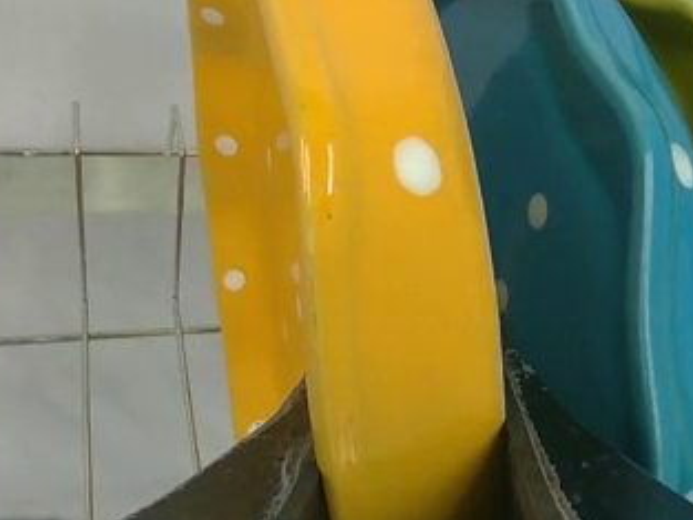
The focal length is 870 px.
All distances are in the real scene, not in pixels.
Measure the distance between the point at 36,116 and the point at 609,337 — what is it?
9.95 inches

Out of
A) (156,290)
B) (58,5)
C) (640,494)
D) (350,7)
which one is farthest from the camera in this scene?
(156,290)

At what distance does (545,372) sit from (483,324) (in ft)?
0.174

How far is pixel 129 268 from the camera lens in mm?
387

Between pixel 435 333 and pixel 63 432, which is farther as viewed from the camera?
pixel 63 432

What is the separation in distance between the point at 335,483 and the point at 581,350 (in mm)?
61

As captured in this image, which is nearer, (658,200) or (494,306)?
(494,306)

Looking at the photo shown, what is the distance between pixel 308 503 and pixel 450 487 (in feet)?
0.066

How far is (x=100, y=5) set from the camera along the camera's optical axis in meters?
0.298

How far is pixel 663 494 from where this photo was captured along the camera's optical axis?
8.2 cm

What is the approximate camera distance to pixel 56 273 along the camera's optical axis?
1.252ft

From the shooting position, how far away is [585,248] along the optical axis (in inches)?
5.56

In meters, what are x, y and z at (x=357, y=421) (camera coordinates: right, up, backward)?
(0.001, -0.017, -0.094)

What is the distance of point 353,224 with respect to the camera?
0.096m

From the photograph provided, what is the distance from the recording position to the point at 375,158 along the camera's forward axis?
9.7 cm

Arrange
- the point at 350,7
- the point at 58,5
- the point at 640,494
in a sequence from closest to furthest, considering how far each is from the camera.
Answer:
the point at 640,494
the point at 350,7
the point at 58,5

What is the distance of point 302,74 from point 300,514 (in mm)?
48

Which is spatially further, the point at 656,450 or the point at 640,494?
the point at 656,450

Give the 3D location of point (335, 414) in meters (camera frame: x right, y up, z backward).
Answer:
(-0.001, -0.017, -0.094)

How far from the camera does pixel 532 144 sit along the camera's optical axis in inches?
6.05

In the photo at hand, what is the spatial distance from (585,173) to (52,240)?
0.277m

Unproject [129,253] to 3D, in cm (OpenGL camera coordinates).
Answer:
(-9.1, 0.3, -38.0)

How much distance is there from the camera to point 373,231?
96 mm
